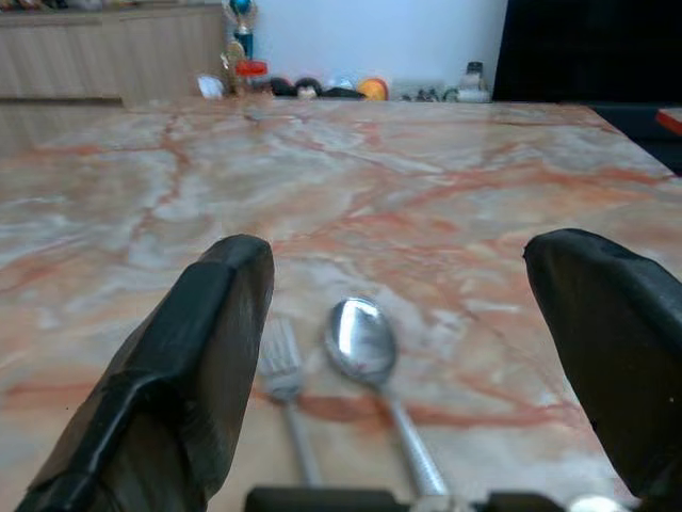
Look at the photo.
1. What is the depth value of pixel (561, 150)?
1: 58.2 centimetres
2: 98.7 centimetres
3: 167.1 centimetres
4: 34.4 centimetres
1
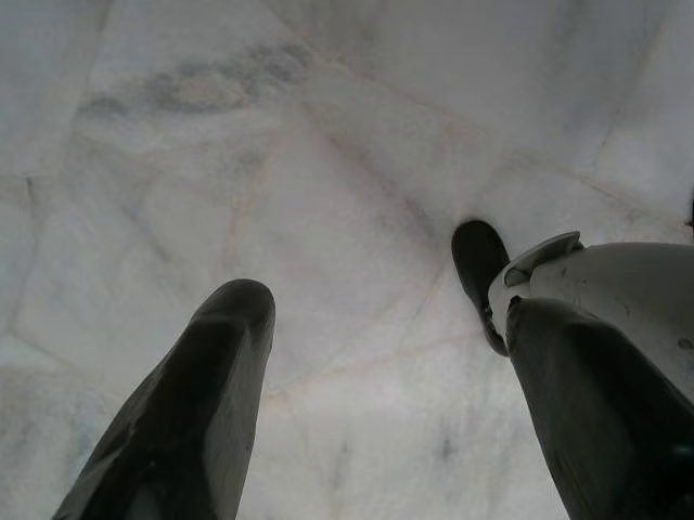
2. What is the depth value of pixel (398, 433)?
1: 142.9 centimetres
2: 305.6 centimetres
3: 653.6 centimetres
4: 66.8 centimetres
4
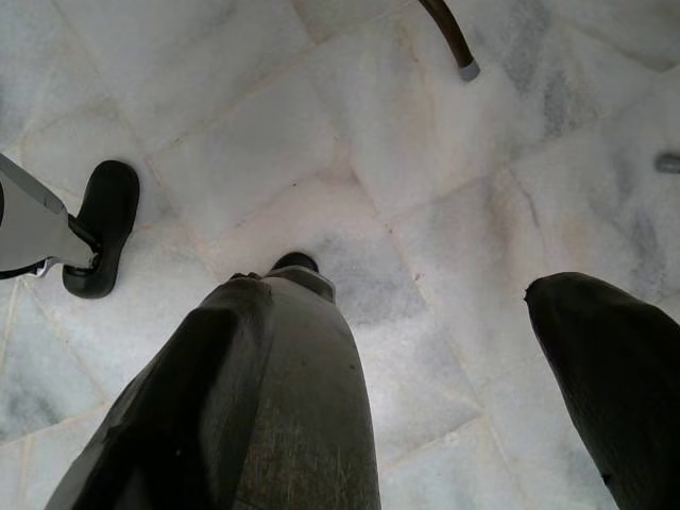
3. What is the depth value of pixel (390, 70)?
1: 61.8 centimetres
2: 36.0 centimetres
1
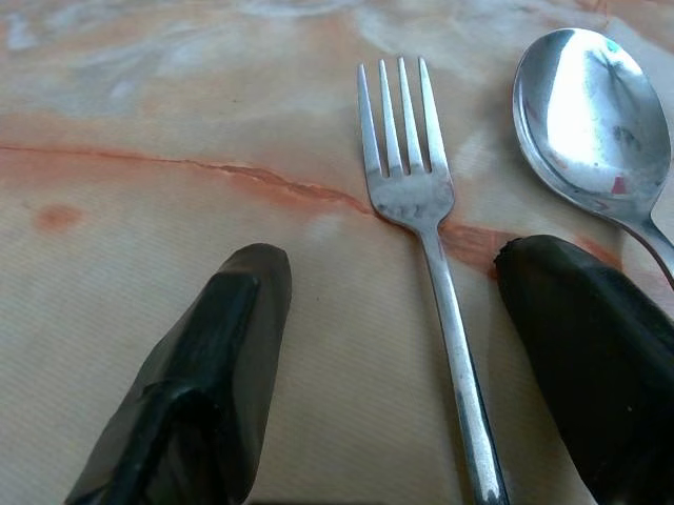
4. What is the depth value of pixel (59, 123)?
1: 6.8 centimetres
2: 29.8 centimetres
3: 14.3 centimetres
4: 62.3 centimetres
3
